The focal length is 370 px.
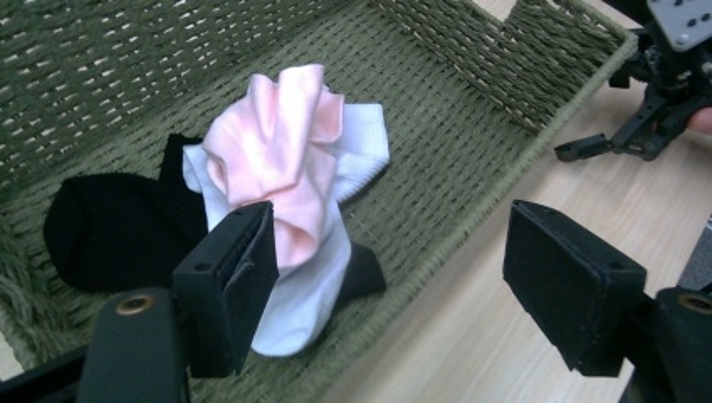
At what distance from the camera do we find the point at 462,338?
259 mm

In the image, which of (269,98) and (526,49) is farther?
(526,49)

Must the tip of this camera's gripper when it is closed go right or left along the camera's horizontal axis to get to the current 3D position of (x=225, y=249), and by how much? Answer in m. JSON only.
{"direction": "left", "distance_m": 0.036}

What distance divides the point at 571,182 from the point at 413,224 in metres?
0.161

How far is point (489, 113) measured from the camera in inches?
13.54

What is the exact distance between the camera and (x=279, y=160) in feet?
0.746

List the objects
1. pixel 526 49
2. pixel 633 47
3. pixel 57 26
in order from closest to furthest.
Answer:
pixel 57 26 < pixel 633 47 < pixel 526 49

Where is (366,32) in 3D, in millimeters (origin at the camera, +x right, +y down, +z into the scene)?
(11, -172, 369)

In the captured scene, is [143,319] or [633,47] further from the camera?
[633,47]

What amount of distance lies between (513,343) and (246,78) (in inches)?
12.12

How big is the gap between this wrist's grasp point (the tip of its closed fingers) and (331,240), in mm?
129

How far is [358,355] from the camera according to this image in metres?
0.138

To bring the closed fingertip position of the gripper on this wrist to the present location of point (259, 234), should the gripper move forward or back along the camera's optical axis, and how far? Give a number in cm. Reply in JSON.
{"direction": "back", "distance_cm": 2.5}

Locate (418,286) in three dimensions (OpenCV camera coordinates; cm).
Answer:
(2.6, 3.5, 15.1)

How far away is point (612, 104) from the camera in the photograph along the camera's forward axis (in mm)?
373

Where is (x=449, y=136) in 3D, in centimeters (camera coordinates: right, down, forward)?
(8.3, -5.8, 32.6)

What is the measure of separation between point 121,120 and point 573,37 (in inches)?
13.82

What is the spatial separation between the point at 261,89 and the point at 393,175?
124mm

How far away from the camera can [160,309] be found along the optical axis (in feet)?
0.206

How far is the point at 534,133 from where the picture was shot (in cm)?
33.5

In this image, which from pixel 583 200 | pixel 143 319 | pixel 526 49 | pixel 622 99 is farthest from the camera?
pixel 622 99

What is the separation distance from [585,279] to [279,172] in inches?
7.17

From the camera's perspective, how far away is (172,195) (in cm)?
24.4

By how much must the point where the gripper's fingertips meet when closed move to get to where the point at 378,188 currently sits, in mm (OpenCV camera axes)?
(8, -18, 182)

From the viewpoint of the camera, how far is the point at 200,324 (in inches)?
2.70

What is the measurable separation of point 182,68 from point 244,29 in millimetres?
64

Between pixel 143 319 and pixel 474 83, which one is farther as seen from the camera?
pixel 474 83
